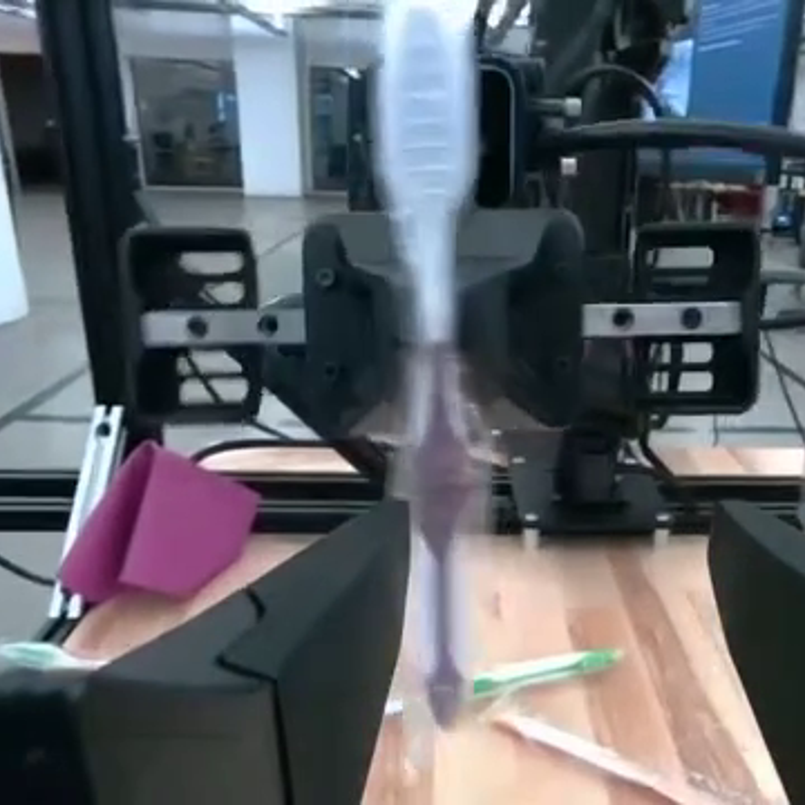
How far am I from the green toothbrush, measured at the fingertips?
A) 7.2 inches B) 14.2 inches
B)
